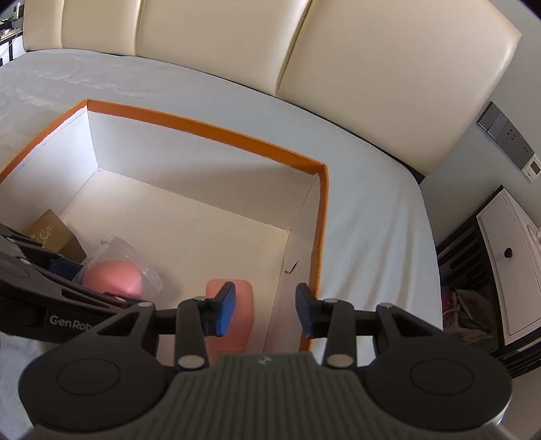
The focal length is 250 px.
The distance between the camera and the bed at x=372, y=220 comes out to 39.2 cm.
In this image, the depth of the spot at pixel x=325, y=13 is roughly 38.2 cm.
Looking through the camera, the spot at pixel x=343, y=64 is about 45.6 cm away.
From the spot at pixel x=130, y=320 to the bed at x=372, y=220 it is 38.7 cm.
